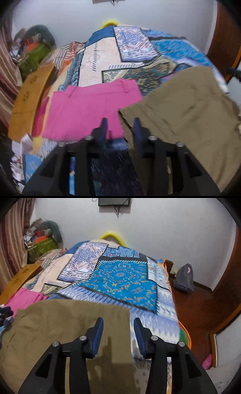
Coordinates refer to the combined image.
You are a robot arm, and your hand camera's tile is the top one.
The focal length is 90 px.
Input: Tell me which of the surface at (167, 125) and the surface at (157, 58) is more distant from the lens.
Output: The surface at (157, 58)
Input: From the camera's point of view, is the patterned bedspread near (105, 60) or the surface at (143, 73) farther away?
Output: The patterned bedspread near (105, 60)
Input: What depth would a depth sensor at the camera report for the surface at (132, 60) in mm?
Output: 339mm
